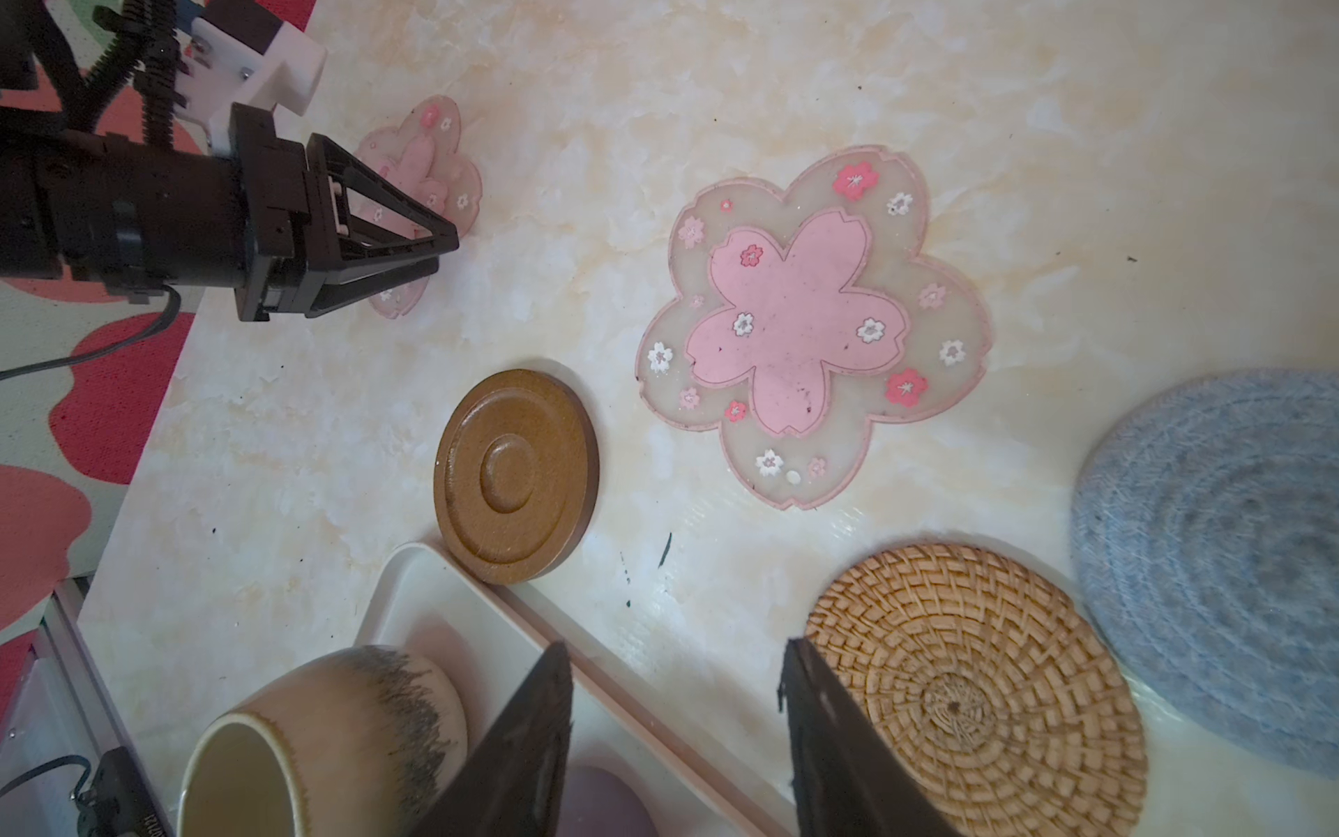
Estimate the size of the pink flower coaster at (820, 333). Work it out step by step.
Real size ≈ 13.9 cm
Edge pixels: (707, 189), (886, 422)
Size in the image = √((886 - 707)² + (422 - 189)²) = 294 px
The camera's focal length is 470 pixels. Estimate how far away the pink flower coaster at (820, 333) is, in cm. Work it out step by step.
Distance from the camera = focal length × real size / size in the image = 470 × 13.9 / 294 = 22.2 cm
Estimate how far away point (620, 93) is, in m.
0.277
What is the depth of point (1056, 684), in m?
0.158
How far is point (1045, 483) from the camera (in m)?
0.172
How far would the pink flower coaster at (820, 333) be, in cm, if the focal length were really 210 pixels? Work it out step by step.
Distance from the camera = focal length × real size / size in the image = 210 × 13.9 / 294 = 9.9 cm
